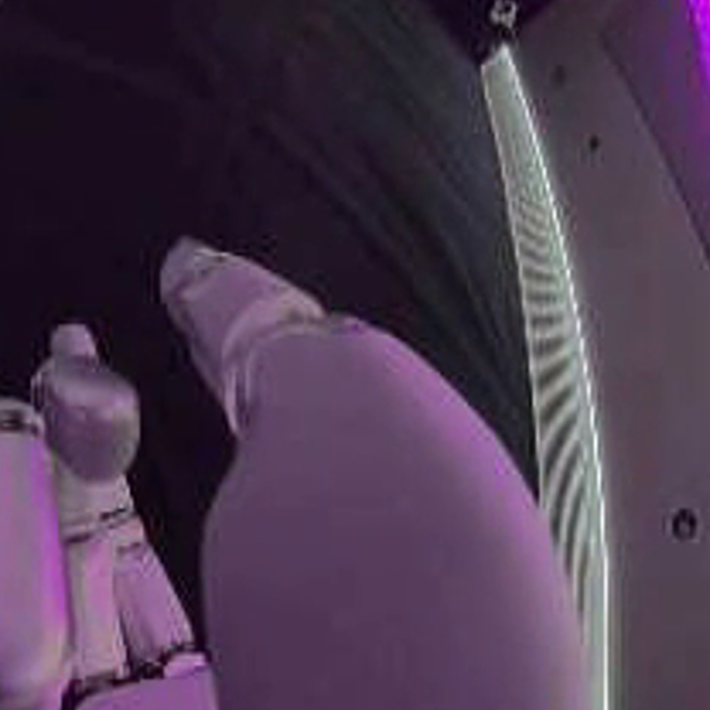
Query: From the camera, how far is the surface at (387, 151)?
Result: 149.3 centimetres
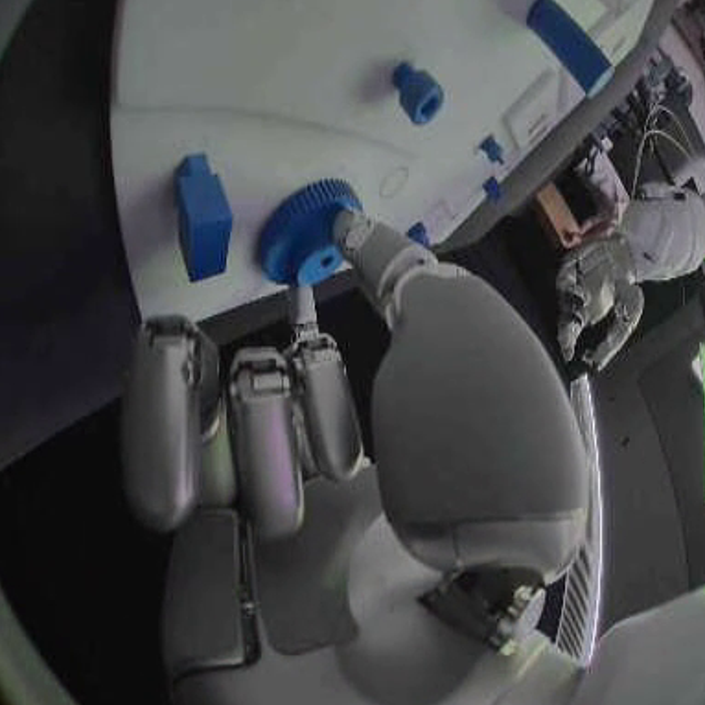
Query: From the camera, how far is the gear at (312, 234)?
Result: 11.4 centimetres
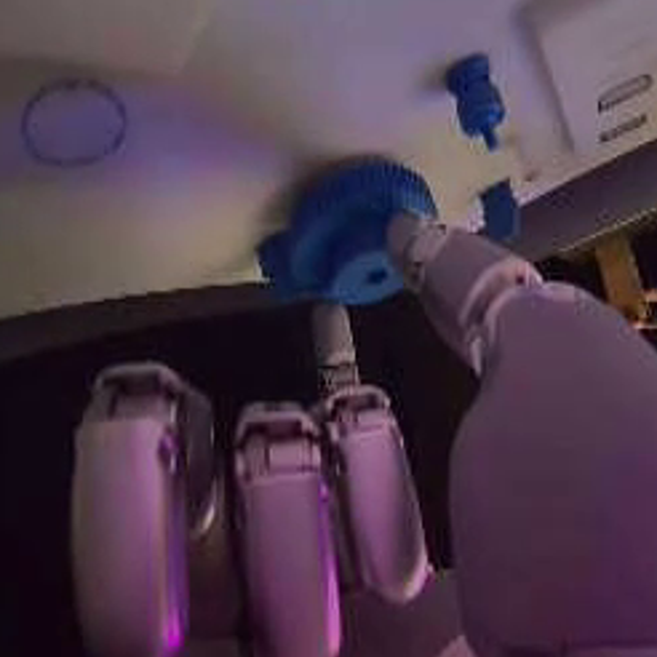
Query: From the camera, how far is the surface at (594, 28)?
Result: 6.8 centimetres
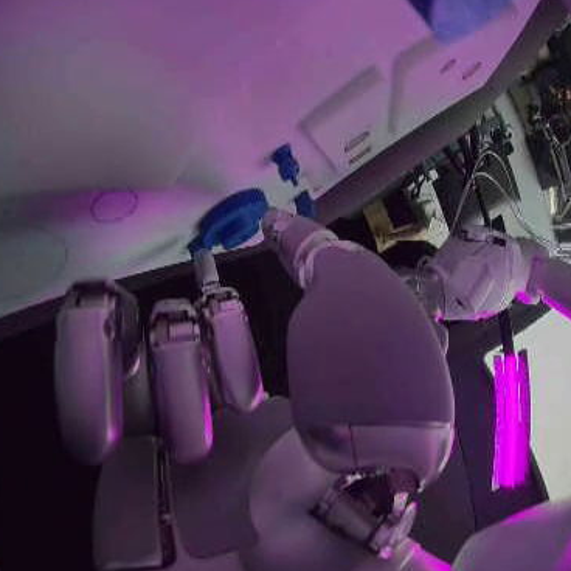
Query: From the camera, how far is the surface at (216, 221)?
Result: 14.5 centimetres
